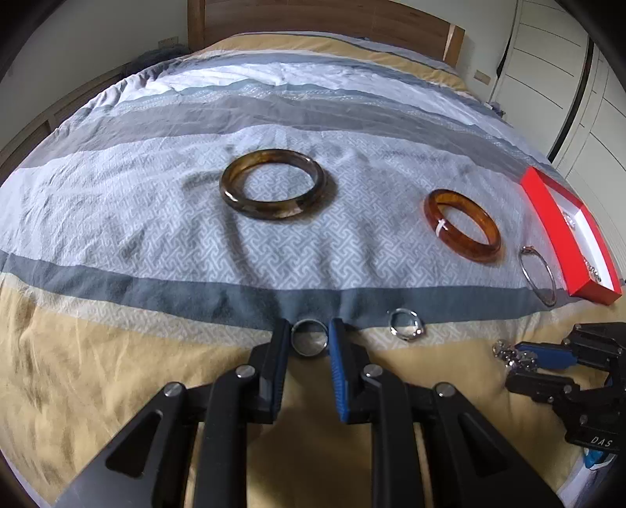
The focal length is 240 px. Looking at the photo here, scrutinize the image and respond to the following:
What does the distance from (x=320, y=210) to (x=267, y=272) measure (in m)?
0.06

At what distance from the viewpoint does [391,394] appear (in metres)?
0.07

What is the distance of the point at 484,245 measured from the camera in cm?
14.3

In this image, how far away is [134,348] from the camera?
0.299ft

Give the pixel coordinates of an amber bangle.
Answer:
(462,224)

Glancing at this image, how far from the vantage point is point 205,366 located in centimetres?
9.4

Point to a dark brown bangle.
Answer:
(273, 184)

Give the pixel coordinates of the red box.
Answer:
(563, 238)

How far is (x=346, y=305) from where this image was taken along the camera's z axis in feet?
0.39

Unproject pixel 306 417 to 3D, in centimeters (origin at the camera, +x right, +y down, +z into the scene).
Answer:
(-0.1, 6.7, 8.9)

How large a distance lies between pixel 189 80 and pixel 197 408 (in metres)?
0.67

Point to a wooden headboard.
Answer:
(313, 19)

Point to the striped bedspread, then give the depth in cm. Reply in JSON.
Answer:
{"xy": [195, 242], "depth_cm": 13.1}

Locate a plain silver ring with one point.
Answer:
(308, 342)

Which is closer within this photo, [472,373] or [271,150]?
[472,373]

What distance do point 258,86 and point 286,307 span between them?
408 millimetres

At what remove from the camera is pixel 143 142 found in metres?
0.20

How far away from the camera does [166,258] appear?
12.4 centimetres

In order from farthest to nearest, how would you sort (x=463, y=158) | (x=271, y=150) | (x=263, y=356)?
(x=463, y=158) → (x=271, y=150) → (x=263, y=356)

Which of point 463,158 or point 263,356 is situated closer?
point 263,356

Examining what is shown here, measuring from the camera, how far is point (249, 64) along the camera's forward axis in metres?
0.53

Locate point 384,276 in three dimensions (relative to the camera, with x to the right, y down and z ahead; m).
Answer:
(0.042, 0.008, 0.131)

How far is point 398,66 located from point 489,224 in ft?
3.94
